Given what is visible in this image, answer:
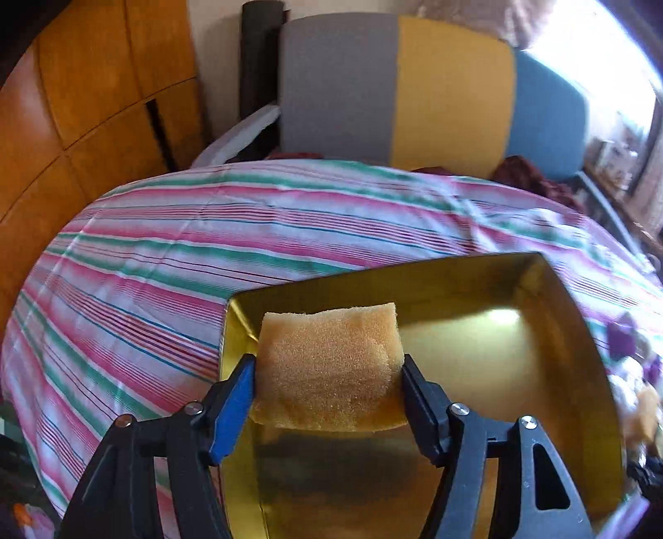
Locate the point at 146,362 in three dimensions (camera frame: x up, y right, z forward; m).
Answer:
(-0.067, -0.164, 0.185)

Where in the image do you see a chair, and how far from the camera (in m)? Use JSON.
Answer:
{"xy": [414, 95], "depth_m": 0.556}

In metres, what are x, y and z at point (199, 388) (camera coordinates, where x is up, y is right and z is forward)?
(-0.078, -0.099, 0.173)

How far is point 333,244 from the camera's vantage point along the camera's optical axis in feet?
0.83

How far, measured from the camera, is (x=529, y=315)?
18.8 centimetres

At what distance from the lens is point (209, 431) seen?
0.06 meters

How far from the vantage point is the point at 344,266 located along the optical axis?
234 millimetres

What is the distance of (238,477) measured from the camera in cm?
11.0

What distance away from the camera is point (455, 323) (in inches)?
7.57

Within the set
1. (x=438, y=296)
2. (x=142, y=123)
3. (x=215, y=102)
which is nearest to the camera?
(x=438, y=296)

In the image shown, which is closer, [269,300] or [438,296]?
[269,300]

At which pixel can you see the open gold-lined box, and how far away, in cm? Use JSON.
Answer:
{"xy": [414, 270], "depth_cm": 17.3}

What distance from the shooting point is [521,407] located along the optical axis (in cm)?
14.4

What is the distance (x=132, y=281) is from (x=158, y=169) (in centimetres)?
82.3

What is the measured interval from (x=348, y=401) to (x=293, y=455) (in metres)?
0.08

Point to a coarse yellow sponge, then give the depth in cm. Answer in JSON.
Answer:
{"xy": [327, 340], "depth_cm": 11.4}

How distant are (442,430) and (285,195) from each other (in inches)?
11.98

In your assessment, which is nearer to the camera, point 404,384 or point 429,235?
point 404,384

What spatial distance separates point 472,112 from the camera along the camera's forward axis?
0.54 m

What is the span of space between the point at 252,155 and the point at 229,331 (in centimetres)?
84.9
